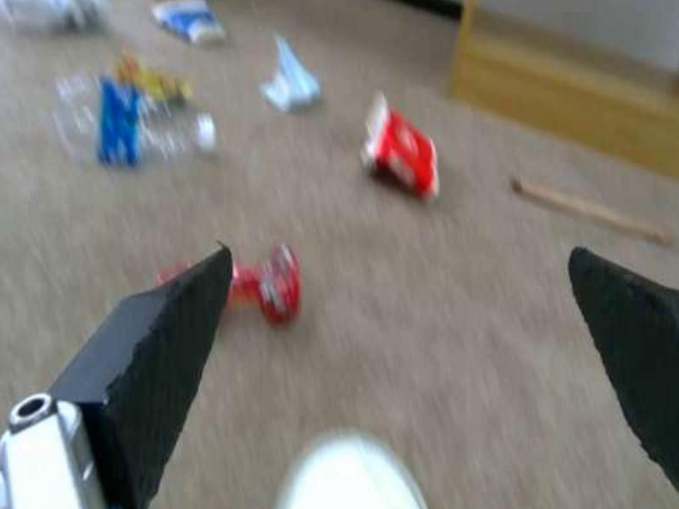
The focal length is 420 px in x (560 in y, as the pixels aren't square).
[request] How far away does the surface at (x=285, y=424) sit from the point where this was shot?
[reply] approx. 326 mm
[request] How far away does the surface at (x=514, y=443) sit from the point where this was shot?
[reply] approx. 339 mm
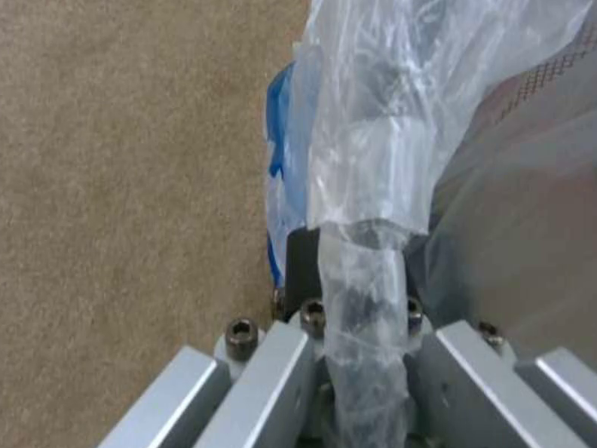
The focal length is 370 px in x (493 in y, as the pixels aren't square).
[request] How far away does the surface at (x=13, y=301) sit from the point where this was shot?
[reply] approx. 337 mm
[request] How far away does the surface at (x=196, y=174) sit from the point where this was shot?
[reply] approx. 398 mm
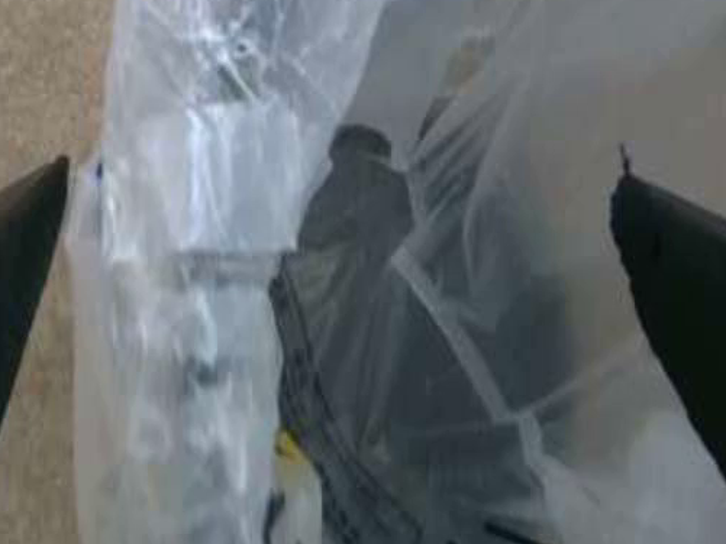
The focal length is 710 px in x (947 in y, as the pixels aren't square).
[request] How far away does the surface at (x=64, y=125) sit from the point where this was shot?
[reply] approx. 328 mm
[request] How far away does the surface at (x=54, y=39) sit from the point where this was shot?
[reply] approx. 329 mm
